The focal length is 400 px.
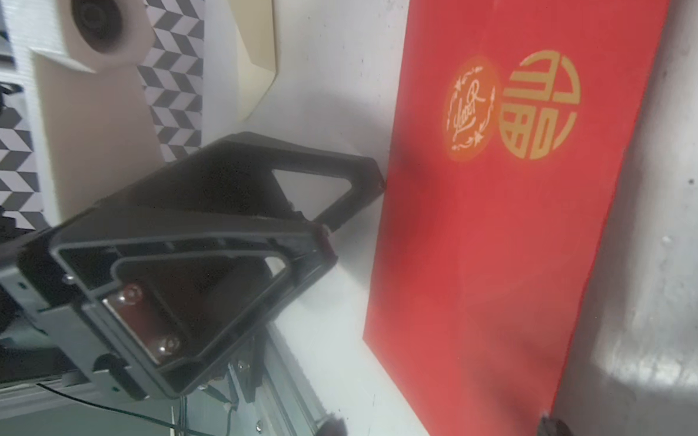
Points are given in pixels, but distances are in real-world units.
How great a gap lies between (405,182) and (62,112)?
11.3 centimetres

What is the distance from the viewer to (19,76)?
0.463 feet

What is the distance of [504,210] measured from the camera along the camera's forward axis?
0.109 metres

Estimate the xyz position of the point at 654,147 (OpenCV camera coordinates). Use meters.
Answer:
(0.065, -0.014, 0.074)

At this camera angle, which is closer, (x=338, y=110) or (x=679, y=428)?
(x=679, y=428)

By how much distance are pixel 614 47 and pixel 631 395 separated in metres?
0.074

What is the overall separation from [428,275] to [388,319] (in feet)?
0.109

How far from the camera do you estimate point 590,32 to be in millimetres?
84

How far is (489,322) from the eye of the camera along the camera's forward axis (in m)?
0.115

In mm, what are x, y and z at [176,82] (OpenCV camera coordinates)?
(-238, -181, 611)

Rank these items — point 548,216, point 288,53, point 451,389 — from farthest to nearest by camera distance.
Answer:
point 288,53 > point 451,389 > point 548,216

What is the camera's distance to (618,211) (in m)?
0.081

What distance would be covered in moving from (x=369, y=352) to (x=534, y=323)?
0.320ft

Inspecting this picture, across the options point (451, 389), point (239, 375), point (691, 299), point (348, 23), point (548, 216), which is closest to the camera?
point (691, 299)

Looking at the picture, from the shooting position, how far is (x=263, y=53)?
287mm

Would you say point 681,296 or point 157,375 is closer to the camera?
point 681,296

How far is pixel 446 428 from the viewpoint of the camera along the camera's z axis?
0.134 metres

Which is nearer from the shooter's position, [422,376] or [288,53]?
[422,376]

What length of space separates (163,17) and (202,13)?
50mm

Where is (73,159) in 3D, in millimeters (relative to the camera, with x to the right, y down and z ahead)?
(-87, -18, 145)

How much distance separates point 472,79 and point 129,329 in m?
0.133

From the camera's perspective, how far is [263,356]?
32.0 centimetres

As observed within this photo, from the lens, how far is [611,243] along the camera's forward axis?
0.272 feet
